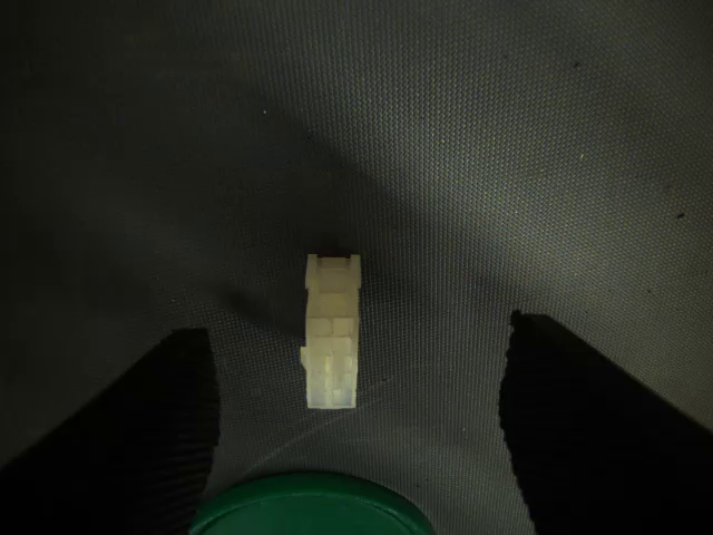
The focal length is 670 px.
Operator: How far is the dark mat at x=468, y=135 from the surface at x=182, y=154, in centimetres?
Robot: Roughly 5.5 cm in a straight line.
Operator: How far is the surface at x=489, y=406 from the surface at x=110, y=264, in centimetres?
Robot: Roughly 9.0 cm in a straight line.
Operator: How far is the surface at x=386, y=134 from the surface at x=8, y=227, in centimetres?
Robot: Roughly 7.7 cm in a straight line.
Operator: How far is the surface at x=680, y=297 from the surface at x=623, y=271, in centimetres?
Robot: Roughly 1.5 cm in a straight line.
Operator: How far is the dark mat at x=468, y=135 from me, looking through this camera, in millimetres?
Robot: That's 130 mm.
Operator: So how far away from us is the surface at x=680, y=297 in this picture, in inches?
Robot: It's about 5.8 in away.
